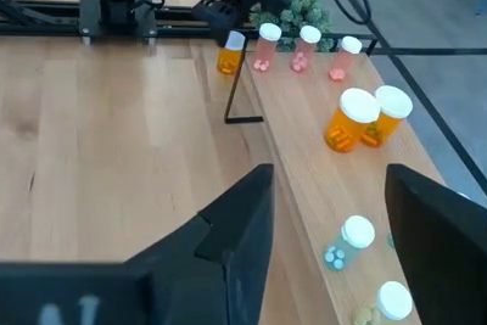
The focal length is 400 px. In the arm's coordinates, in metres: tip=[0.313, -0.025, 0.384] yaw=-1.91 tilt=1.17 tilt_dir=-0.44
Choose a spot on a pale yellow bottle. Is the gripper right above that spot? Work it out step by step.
Pale yellow bottle: at (390, 309)
Where the gripper would land: below the image
Gap right in the image ≈ 0.119 m
Gap up in the image ≈ 0.045 m
Image right, in the arm's axes = (cos(yaw), sin(yaw)) = (cos(-1.91), sin(-1.91)) = (-0.333, -0.943)
Image up, in the arm's axes = (-sin(yaw), cos(yaw)) = (0.943, -0.333)
Move = gap right × image right + gap up × image up = 0.119 × (-0.333, -0.943) + 0.045 × (0.943, -0.333) = (0.003, -0.127) m
Target = tip + move = (0.313, -0.025) + (0.003, -0.127) = (0.316, -0.152) m
Distance to move = √(0.003² + (-0.127)²) = 0.127 m
Lined up (within 0.02 m)? 0.127 ≥ 0.02, so no
